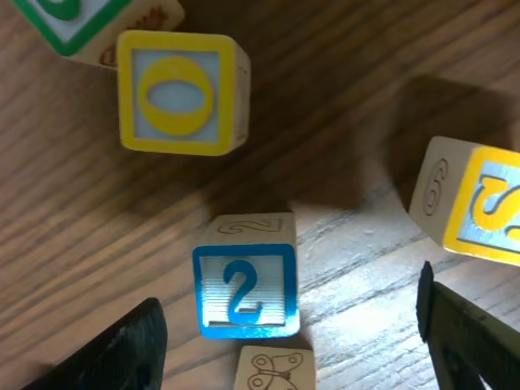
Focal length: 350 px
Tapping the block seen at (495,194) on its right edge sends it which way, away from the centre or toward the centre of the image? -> Toward the centre.
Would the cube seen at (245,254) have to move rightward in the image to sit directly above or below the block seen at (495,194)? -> Yes.
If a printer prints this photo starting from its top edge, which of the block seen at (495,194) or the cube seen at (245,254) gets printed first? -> The block.
